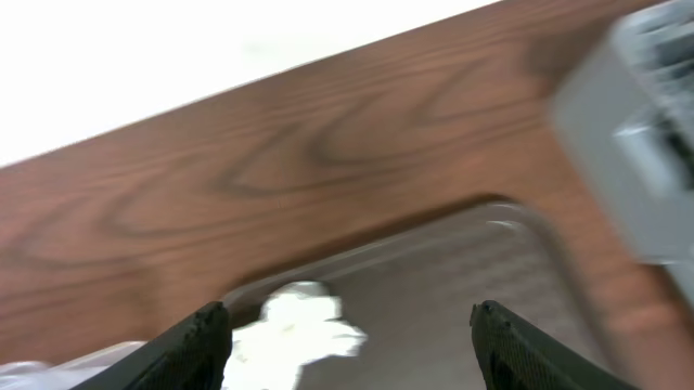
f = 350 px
Depth of point column 318, row 288 from the viewer? Measure in mm. -> Around 283 millimetres.
For this image, determine the depth of point column 630, row 37. Measure in mm. -> Around 246 millimetres.
does the camera sit more than 100 millimetres from point column 410, row 335
Reply YES or NO. -> YES.
depth of point column 167, row 51
Measure in mm. -> Around 299 millimetres.
How far is point column 235, row 233 from where the picture was taken? Measure in mm. -> Around 314 millimetres.
Where along the depth axis is point column 99, row 297, counting from the camera? Measure in mm. -> Around 302 millimetres.
